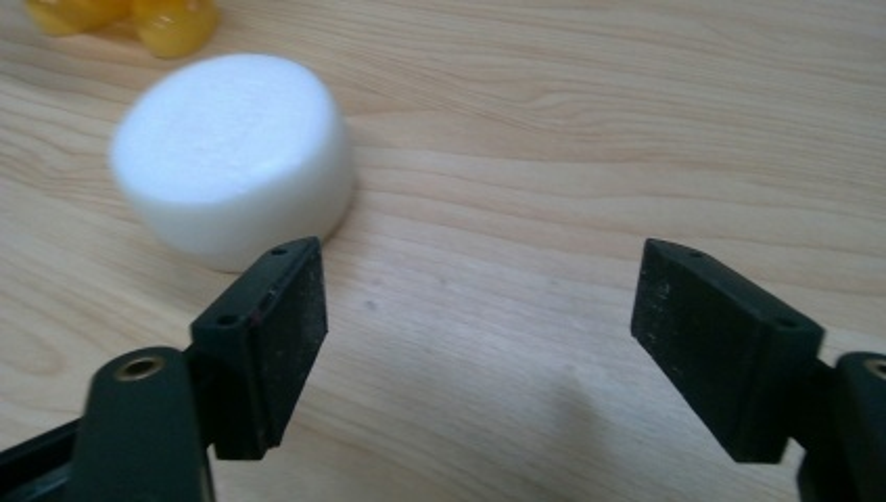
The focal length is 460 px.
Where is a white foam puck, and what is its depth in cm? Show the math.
Pixel: (230, 157)
Endpoints: (128, 200), (341, 119)
Apparent size = √((341 - 128)² + (200 - 119)²) = 228 px
Real size ≈ 6.0 cm
Depth = focal length × real size / apparent size = 460 × 6.0 / 228 = 12.1 cm
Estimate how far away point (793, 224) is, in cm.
14.9
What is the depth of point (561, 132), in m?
0.173
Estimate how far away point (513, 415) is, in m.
0.118
